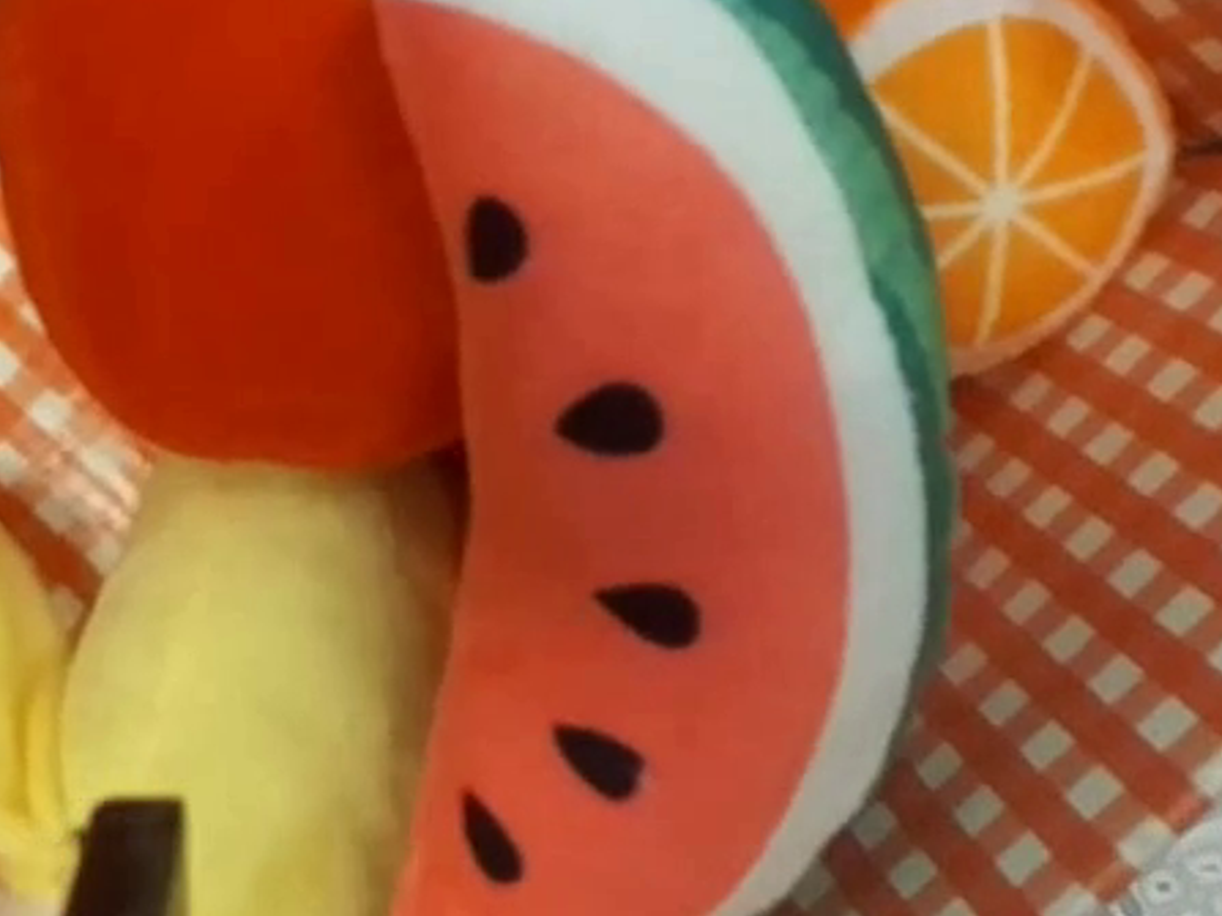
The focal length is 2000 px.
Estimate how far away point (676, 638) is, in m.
0.21
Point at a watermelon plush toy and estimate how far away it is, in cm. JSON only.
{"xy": [657, 157], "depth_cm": 18.6}
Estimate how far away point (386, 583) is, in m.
0.27
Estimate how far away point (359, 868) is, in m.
0.27
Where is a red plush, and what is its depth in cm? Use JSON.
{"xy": [220, 211], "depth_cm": 22.5}
